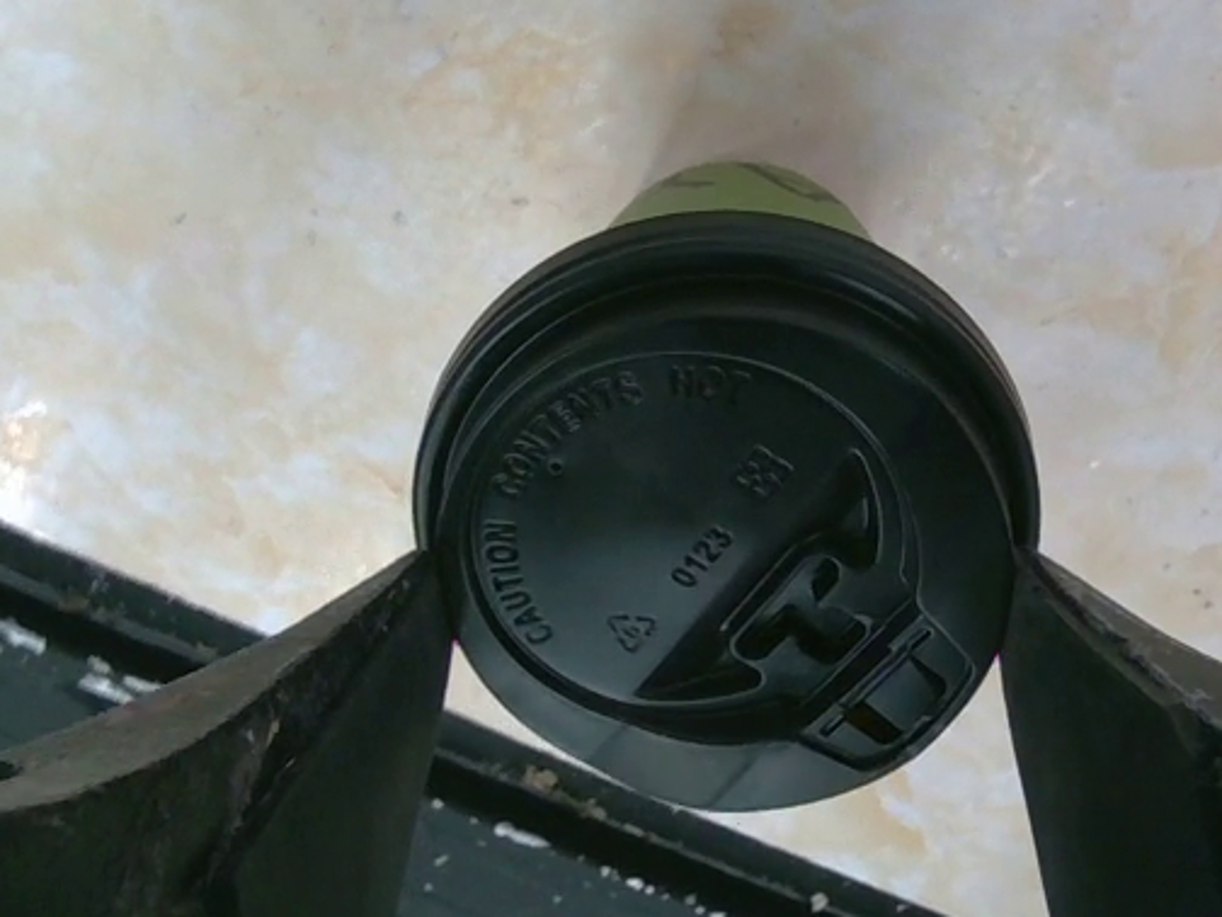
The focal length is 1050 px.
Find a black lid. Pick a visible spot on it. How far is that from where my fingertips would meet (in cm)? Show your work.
Where the fingertips would meet: pixel (729, 569), depth ~ 14.9 cm
Black lid: pixel (723, 496), depth ~ 13.6 cm
Forward = object depth - fingertip depth = 13.6 - 14.9 = -1.3 cm
Right of the fingertips ~ 0.0 cm
Down from the fingertips ~ -1.1 cm
Straight-line distance = sqrt(forward**2 + right**2 + down**2) = sqrt((-1.3)**2 + 0.0**2 + (-1.1)**2) = 1.7 cm
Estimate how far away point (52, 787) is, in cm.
6.8
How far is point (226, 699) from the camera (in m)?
0.089
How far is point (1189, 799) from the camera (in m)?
0.085
